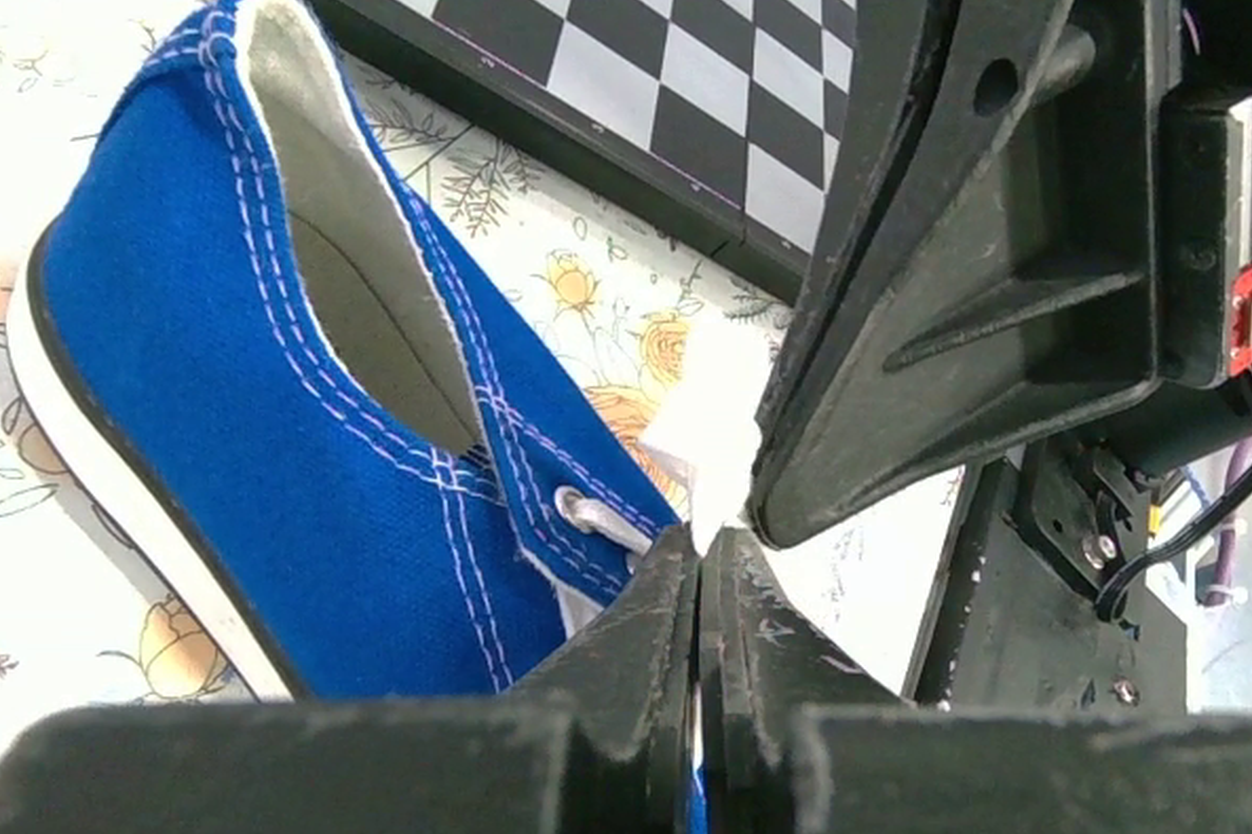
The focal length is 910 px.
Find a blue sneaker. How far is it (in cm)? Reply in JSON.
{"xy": [319, 419], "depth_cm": 13.6}
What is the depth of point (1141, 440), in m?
0.386
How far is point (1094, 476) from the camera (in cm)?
37.2
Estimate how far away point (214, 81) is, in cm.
13.2
